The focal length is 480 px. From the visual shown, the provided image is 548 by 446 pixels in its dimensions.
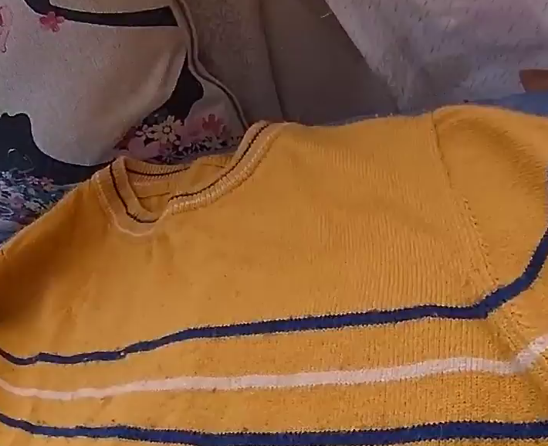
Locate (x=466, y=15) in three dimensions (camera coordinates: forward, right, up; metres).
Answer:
(0.223, 0.094, 0.117)

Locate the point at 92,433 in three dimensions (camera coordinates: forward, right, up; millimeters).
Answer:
(170, -78, -79)

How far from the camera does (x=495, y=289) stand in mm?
132

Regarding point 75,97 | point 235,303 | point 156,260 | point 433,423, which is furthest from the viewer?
point 75,97

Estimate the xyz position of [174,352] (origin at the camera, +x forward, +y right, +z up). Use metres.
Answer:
(0.179, -0.040, -0.049)

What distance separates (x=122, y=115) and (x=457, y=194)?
228 millimetres

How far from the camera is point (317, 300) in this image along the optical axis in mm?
164

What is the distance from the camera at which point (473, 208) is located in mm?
160

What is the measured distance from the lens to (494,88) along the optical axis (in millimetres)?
253

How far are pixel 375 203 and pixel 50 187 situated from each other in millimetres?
273

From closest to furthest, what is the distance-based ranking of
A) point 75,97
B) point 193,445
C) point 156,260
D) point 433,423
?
point 433,423 → point 193,445 → point 156,260 → point 75,97

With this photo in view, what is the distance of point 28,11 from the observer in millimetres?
227

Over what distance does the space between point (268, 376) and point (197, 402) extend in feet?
0.09

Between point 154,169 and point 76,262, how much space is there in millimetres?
87

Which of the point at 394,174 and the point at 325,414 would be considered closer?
the point at 325,414

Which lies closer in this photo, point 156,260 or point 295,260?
point 295,260

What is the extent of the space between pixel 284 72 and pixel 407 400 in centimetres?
28.3

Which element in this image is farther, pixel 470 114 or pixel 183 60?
pixel 183 60

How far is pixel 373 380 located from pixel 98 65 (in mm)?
244

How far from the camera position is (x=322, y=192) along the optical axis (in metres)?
0.20

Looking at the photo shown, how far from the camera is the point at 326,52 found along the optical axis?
1.041 ft

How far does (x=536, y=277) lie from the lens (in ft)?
0.41

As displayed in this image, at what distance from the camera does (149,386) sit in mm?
172
